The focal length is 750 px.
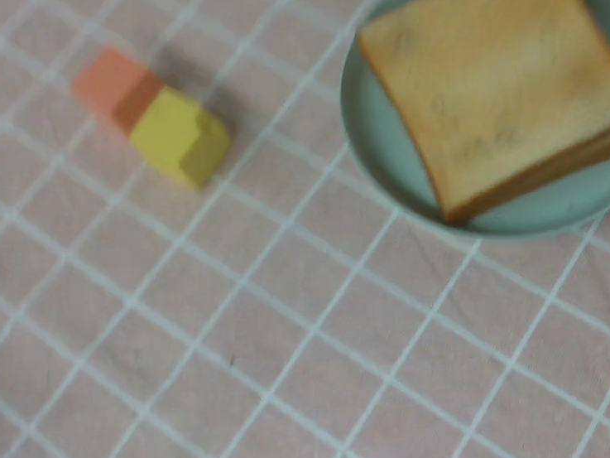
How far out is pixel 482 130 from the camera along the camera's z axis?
0.371 metres

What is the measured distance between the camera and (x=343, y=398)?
1.240 feet

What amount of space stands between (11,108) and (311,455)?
0.291 m

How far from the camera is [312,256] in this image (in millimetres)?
413

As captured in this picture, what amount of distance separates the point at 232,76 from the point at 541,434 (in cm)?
27.6

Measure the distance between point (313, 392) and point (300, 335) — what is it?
0.101 feet

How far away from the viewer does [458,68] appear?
384mm

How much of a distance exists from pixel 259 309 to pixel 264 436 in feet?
0.219

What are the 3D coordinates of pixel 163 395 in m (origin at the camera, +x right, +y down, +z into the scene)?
(-0.072, 0.086, 0.401)

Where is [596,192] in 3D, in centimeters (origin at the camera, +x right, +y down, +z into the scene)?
(15.5, -2.0, 38.5)

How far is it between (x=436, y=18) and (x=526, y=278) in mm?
146

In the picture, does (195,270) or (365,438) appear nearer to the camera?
(365,438)

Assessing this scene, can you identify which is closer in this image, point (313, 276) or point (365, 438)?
point (365, 438)

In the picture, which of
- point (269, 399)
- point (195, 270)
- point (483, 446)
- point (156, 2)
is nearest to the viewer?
point (483, 446)

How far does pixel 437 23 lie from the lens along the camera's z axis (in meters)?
0.394

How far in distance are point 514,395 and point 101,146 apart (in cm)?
28.2

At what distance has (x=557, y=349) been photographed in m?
0.362

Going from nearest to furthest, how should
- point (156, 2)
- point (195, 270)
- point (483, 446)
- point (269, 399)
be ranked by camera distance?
1. point (483, 446)
2. point (269, 399)
3. point (195, 270)
4. point (156, 2)

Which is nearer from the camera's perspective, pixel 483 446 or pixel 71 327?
pixel 483 446

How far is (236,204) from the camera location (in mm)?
436

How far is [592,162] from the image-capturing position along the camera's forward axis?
0.388 metres

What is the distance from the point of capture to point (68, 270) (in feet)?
1.456

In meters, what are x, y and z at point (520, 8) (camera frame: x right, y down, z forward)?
(0.112, -0.116, 0.385)
